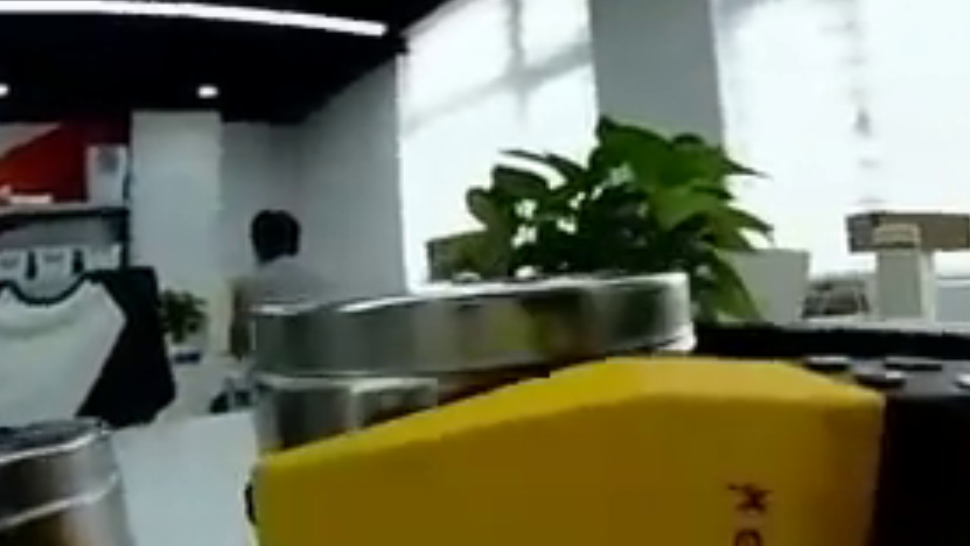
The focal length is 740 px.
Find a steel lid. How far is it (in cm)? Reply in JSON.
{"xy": [520, 323], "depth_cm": 6.7}
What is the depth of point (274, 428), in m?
0.078
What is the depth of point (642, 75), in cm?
280.7
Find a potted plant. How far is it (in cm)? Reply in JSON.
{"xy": [646, 204], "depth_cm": 82.5}
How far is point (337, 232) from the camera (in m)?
5.033
